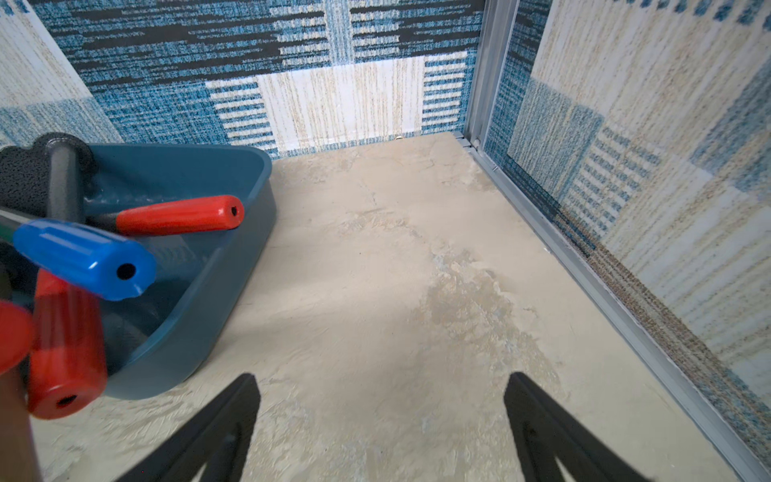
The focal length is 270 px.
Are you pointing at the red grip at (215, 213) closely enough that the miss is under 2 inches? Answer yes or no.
no

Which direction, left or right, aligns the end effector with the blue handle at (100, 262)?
left

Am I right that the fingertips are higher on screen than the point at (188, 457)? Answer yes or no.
yes

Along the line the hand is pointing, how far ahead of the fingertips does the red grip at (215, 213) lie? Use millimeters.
131 millimeters

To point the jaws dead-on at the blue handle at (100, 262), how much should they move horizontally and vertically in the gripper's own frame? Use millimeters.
118 millimeters left, 29 millimeters up

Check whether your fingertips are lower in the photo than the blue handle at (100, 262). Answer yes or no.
yes

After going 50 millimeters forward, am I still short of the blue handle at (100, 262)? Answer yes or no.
no

